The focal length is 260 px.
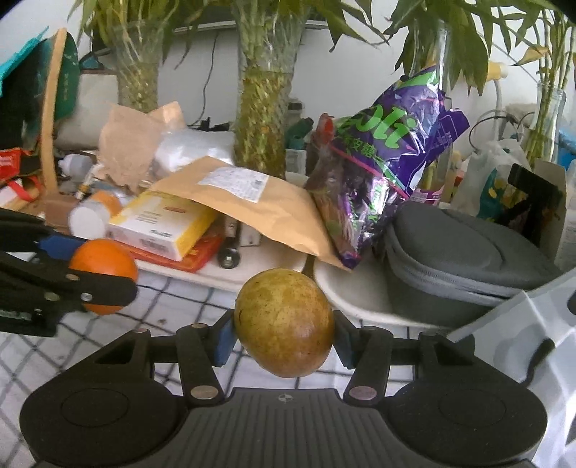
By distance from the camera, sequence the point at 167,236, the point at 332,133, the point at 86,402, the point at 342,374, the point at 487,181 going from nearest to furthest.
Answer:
the point at 86,402, the point at 342,374, the point at 167,236, the point at 487,181, the point at 332,133

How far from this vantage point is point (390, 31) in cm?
30.4

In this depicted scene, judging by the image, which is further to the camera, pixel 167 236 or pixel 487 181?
pixel 487 181

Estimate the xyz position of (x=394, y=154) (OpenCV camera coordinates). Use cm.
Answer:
(10.4, -9.2, 23.0)

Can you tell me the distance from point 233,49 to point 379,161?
0.799 m

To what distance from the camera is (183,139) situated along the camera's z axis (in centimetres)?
36.1

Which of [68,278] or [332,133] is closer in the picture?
[68,278]

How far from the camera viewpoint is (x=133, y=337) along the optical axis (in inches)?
3.09

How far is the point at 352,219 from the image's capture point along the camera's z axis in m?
0.252

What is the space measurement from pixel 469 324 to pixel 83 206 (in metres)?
0.407

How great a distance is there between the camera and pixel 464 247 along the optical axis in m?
0.199

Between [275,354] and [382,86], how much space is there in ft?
2.806

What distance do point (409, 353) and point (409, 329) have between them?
0.541 feet

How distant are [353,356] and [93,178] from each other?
13.61 inches

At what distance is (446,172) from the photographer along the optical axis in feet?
1.013

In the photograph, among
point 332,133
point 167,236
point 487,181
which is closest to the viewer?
point 167,236

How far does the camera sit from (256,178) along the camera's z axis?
0.290 metres

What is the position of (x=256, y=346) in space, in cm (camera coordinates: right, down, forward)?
(-1.2, 4.1, 11.1)

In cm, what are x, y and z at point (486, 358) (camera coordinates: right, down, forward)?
(14.9, 7.9, 14.5)

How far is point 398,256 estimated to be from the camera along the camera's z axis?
209mm

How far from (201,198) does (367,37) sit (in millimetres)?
780

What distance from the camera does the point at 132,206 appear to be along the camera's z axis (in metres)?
0.298

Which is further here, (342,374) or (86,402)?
(342,374)
